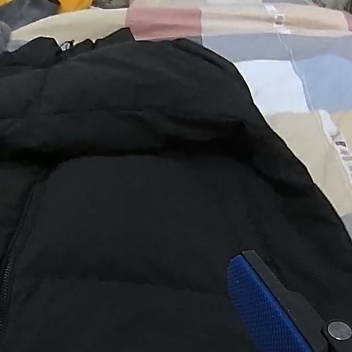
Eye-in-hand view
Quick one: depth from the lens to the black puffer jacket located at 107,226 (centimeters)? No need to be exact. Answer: 26 cm.
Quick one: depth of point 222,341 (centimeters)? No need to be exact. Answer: 20 cm.
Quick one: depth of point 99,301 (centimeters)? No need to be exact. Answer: 21 cm.
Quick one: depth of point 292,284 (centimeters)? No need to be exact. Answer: 27 cm.
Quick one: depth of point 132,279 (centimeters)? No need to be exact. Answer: 22 cm.
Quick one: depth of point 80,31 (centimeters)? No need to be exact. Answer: 75 cm.
